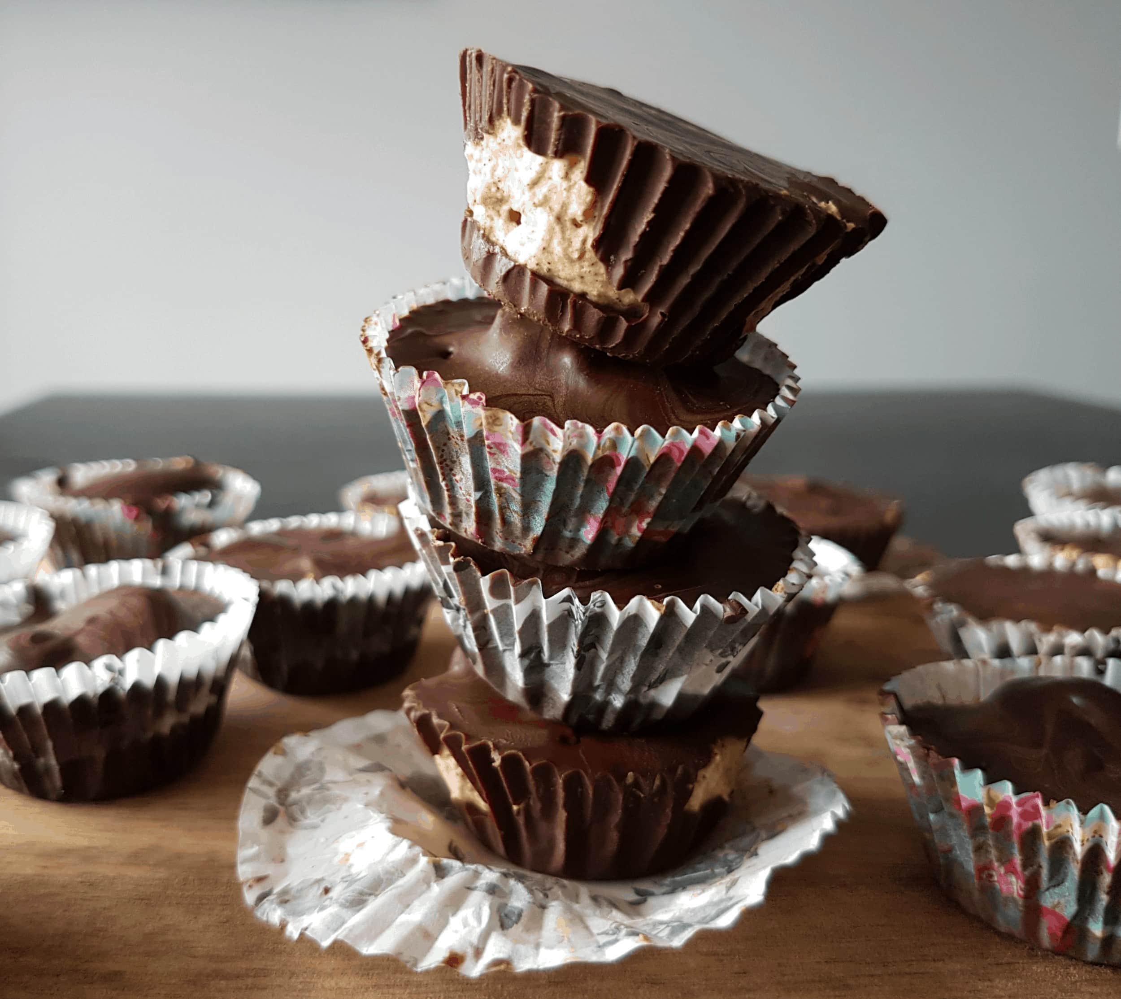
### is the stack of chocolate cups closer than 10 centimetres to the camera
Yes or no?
no

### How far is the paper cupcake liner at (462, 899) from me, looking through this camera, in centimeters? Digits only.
23.7

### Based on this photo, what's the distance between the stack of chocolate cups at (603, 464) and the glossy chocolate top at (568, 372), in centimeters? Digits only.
1.5

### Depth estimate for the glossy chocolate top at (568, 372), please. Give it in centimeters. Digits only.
22.8

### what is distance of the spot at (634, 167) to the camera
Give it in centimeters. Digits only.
20.9

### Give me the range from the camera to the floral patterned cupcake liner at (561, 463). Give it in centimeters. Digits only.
22.4

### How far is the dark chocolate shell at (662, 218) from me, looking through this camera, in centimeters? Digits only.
21.2

